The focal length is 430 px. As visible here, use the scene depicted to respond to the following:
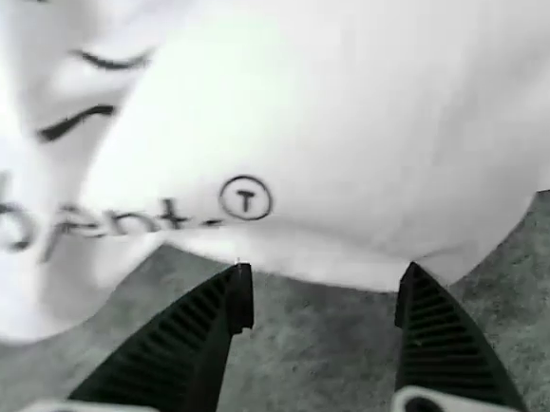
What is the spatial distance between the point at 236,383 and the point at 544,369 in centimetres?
13.6

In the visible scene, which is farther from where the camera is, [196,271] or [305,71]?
[196,271]

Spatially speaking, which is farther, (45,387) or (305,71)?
(45,387)

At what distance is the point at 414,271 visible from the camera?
0.408ft

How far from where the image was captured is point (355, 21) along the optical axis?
4.52 inches

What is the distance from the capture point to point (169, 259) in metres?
0.165

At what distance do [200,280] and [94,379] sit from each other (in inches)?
3.32

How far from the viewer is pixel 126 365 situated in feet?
0.292

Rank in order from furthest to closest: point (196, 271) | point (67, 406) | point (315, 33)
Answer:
1. point (196, 271)
2. point (315, 33)
3. point (67, 406)

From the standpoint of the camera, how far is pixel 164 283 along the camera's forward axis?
0.168 m

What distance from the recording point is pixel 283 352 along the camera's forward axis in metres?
0.183

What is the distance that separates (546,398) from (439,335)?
0.144 metres

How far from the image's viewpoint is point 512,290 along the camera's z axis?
0.182m

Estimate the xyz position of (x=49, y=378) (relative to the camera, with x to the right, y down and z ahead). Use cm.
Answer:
(-9.1, 7.0, 17.5)

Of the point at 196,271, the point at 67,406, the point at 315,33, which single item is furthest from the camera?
the point at 196,271

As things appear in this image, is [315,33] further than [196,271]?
No

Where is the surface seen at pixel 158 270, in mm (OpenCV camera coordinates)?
(-45, 25, 166)

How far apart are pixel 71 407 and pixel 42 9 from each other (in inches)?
4.61

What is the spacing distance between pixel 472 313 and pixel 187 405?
0.143 metres

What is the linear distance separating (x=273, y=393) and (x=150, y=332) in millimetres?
105

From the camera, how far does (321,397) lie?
0.621 ft

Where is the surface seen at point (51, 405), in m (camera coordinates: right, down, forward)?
(-0.038, 0.034, 0.074)

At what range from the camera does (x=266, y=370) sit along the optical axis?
18.4 cm
